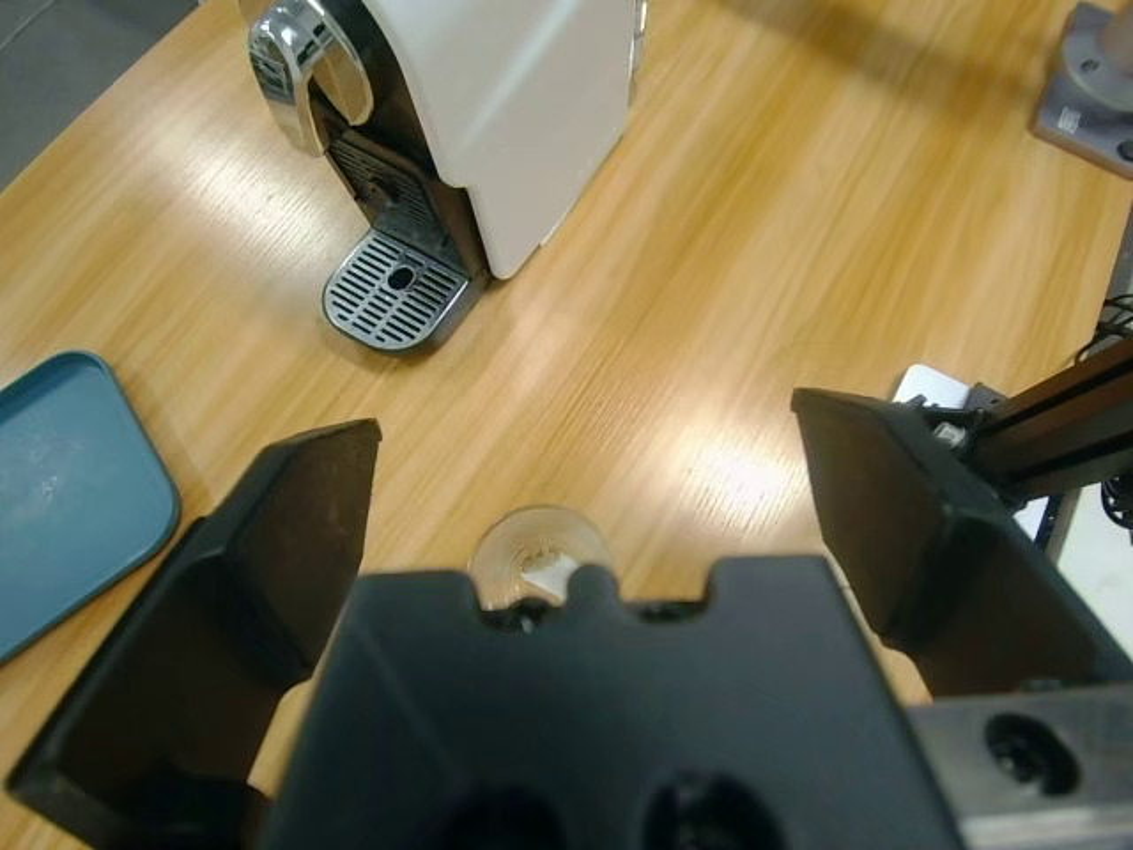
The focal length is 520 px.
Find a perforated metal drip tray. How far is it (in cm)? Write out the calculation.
Location: (395, 300)
Opposite edges: (338, 271), (453, 326)
Apparent size = √((453 - 338)² + (326 - 271)²) = 127 px
Actual size ≈ 8.7 cm
Distance from the camera = focal length · actual size / apparent size = 520 · 8.7 / 127 = 35.6 cm
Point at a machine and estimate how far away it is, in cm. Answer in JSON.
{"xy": [466, 119], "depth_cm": 25.1}
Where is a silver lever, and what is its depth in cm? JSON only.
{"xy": [296, 45], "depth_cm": 20.3}
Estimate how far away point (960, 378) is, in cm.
36.2
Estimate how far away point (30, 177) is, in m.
0.41
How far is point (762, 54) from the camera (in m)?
0.45
